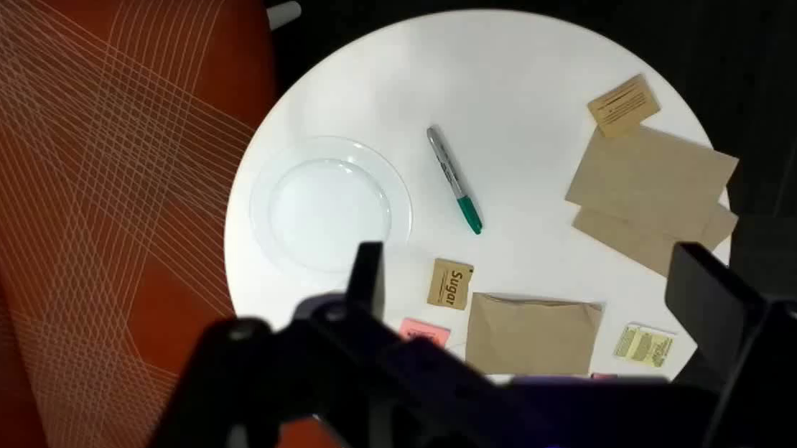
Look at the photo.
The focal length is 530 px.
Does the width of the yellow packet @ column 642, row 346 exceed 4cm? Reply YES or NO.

YES.

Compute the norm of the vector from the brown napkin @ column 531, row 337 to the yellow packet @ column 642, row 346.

My estimate is 14.2cm.

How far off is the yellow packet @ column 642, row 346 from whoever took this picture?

Somewhere near 66.8cm.

